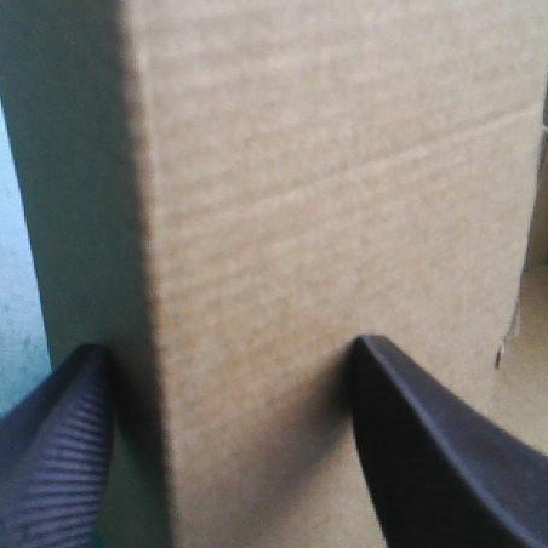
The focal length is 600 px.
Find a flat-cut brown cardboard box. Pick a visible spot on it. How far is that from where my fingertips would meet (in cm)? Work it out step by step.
Where the fingertips would meet: pixel (234, 384), depth ~ 12.0 cm
Flat-cut brown cardboard box: pixel (278, 160), depth ~ 9.3 cm
Forward = object depth - fingertip depth = 9.3 - 12.0 = -2.7 cm
Right of the fingertips ~ 0.6 cm
Down from the fingertips ~ -4.2 cm
Straight-line distance = sqrt(forward**2 + right**2 + down**2) = sqrt((-2.7)**2 + 0.6**2 + (-4.2)**2) = 5.0 cm
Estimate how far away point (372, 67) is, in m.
0.100
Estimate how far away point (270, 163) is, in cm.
9.2
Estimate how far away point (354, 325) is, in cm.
11.6
